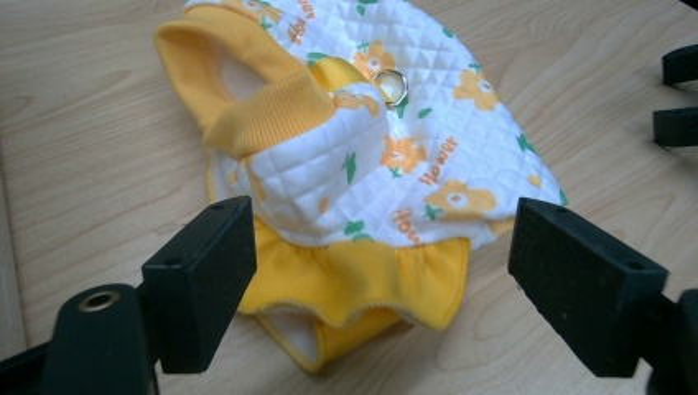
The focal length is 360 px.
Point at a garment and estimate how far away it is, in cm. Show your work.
Location: (371, 155)
Endpoints: (209, 199), (502, 107)
Apparent span = sqrt((502 - 209)^2 + (199 - 107)^2) = 307 px
Real span: about 15.1 cm
Distance = focal length * real span / apparent span = 360 * 15.1 / 307 = 17.7 cm
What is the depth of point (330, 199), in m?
0.139
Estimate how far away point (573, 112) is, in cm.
23.2
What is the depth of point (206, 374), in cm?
13.2
